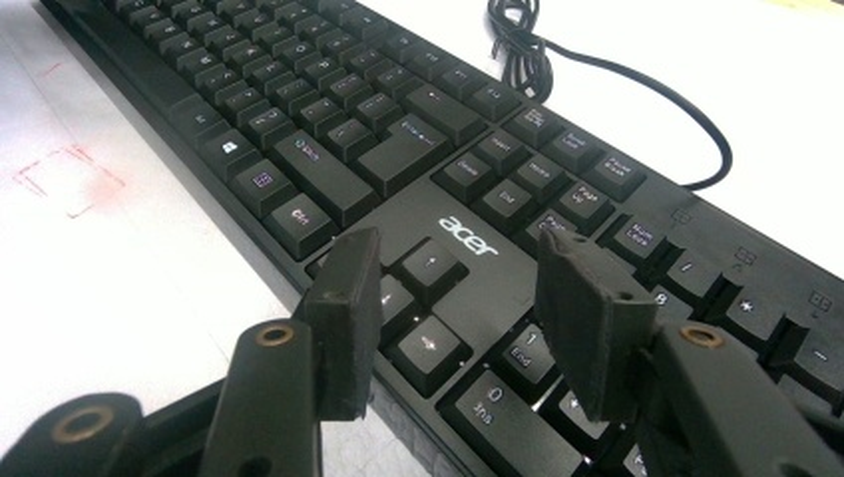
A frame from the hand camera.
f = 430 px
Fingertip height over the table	4.1 cm
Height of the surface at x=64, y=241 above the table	0.0 cm
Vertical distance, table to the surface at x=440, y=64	2.4 cm
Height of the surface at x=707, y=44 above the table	0.0 cm
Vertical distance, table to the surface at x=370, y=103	2.3 cm
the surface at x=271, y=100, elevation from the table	1.8 cm
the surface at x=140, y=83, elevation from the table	1.7 cm
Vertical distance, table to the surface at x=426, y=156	2.2 cm
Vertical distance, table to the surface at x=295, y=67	2.1 cm
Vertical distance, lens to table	13.5 cm
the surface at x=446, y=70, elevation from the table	2.3 cm
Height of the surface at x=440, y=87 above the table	2.0 cm
